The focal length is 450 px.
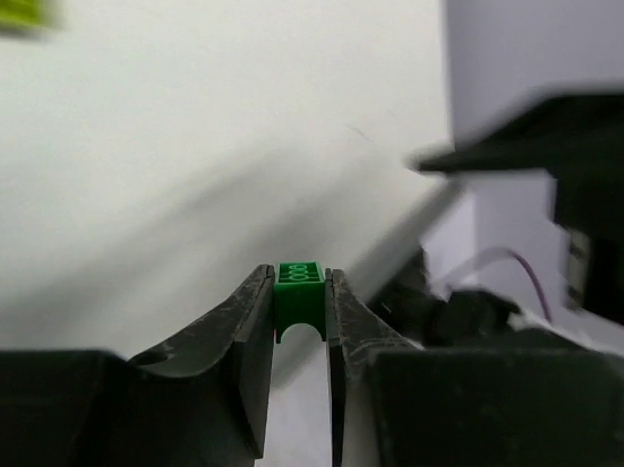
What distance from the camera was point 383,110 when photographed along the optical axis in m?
0.477

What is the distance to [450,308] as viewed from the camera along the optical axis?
1.634ft

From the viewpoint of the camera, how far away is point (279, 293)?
0.385ft

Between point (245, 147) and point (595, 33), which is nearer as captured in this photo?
point (245, 147)

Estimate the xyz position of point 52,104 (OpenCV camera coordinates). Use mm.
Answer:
(-136, -68, 232)

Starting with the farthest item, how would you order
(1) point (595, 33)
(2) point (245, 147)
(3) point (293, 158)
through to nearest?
1. (1) point (595, 33)
2. (3) point (293, 158)
3. (2) point (245, 147)

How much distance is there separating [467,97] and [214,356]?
670 mm

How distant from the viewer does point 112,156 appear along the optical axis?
26.1 centimetres

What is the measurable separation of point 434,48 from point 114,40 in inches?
16.09

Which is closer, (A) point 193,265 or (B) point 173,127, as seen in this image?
(B) point 173,127

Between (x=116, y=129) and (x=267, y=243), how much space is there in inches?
6.10

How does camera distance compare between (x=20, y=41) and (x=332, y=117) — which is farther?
(x=332, y=117)

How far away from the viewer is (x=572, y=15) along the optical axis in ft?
1.747

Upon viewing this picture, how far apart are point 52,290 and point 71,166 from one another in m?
0.070

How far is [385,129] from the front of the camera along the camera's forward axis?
0.486 meters

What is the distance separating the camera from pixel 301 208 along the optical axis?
15.80 inches

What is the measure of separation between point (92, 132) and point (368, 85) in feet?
0.933

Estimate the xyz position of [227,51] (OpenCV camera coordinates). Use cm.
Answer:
(-5.9, -12.8, 31.0)

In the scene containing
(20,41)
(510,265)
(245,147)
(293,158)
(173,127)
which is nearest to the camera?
(20,41)

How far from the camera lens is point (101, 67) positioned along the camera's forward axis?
0.812ft

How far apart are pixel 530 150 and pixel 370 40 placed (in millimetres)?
330

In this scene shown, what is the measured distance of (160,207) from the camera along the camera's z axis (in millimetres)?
292

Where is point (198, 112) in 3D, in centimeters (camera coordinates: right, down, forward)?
(-7.7, -8.2, 30.1)
